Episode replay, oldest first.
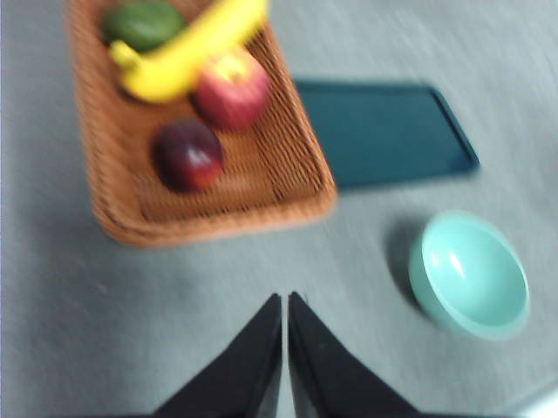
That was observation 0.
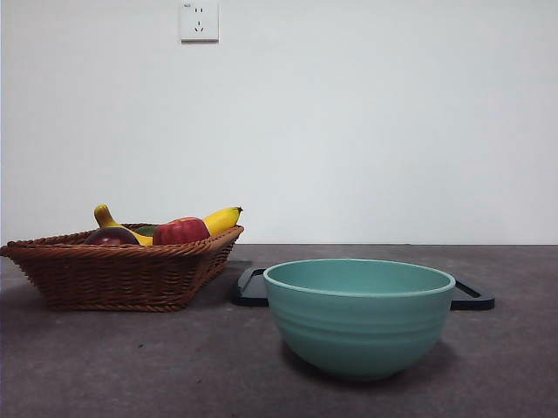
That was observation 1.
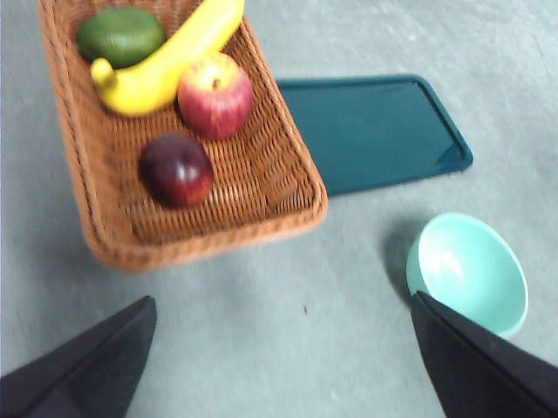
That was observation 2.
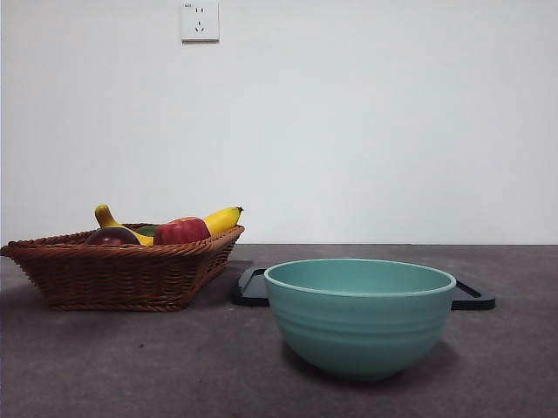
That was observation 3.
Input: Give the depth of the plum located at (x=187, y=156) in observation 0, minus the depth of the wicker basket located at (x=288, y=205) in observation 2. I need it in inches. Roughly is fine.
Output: -2
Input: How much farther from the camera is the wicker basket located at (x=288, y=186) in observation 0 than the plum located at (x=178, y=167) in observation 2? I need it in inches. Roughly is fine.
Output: 3
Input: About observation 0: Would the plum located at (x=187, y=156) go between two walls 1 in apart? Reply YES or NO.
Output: NO
